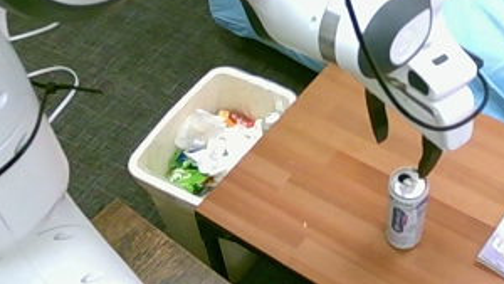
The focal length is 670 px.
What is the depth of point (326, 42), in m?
0.64
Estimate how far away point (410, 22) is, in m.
0.64
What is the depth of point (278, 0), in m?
0.66
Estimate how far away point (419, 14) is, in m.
0.64
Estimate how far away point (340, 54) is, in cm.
64.0
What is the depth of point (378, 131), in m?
0.91
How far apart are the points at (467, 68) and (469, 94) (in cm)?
3.2
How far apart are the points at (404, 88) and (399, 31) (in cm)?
17.9
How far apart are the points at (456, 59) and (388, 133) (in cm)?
21.8
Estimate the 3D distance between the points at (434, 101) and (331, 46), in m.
0.15
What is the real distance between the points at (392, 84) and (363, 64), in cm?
18.1
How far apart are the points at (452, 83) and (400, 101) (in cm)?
10.3
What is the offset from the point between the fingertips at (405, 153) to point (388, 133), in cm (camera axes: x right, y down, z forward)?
-2.0, -2.6, 2.4
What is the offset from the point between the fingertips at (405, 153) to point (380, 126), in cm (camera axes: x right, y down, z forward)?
-3.3, -3.6, 0.4
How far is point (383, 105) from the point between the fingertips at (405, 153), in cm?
7.5
